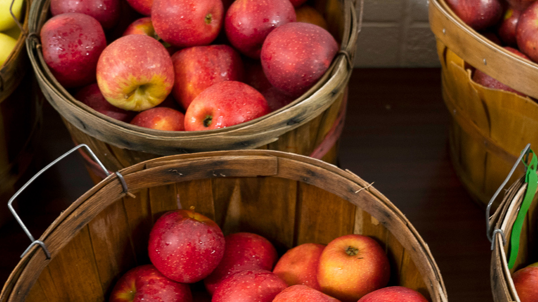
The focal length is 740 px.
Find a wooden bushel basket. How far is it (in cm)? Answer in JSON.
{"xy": [260, 133], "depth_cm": 67.0}
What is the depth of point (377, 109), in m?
1.038
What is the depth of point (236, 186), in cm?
69.0
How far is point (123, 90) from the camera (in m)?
0.722
